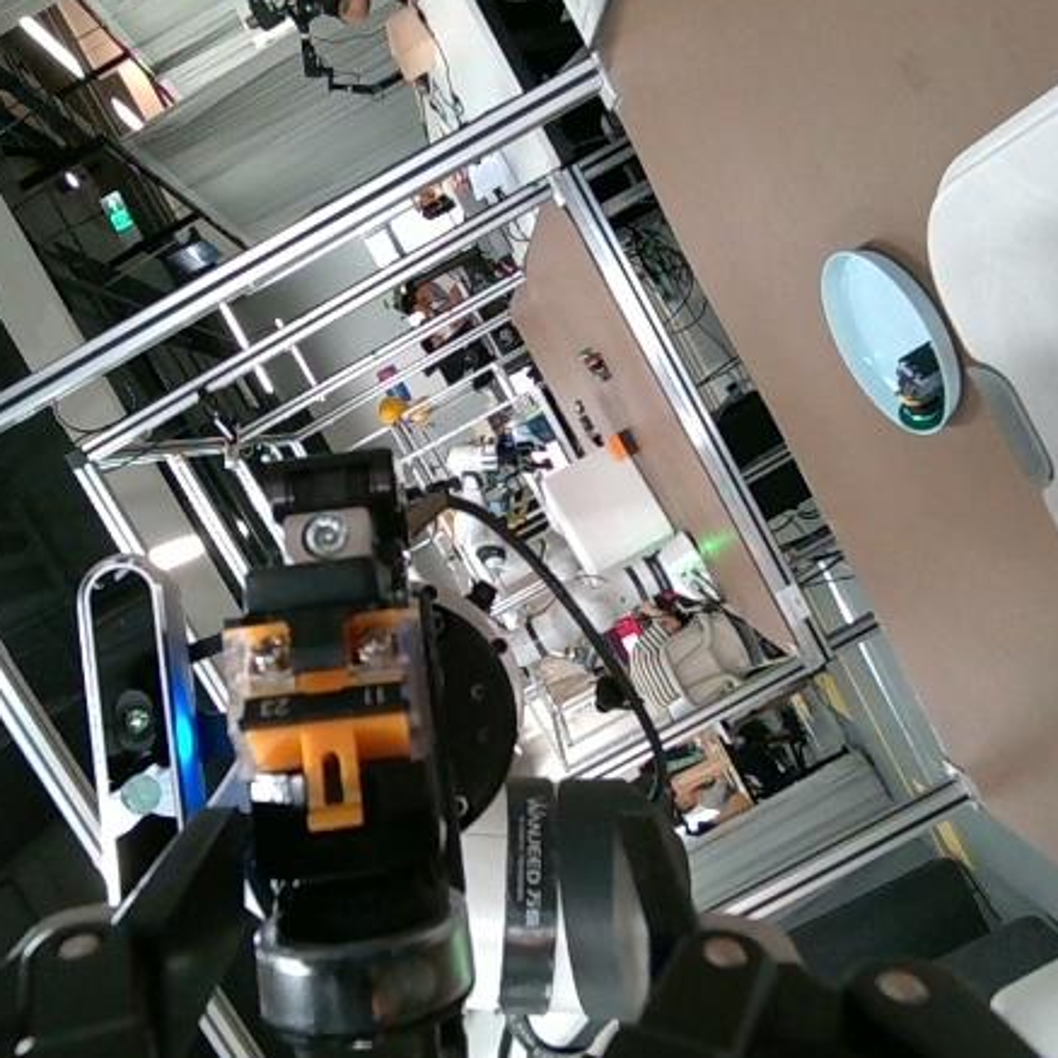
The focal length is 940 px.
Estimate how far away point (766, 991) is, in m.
0.106
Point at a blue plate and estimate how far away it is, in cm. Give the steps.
Position in the image: (892, 320)
Opposite edges: (851, 253), (938, 428)
Apparent size = √((938 − 851)² + (428 − 253)²) = 195 px
Physical size ≈ 17.1 cm
Distance = focal length × physical size / apparent size = 940 × 17.1 / 195 = 82.4 cm
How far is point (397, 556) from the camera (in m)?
0.170
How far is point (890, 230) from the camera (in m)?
0.765
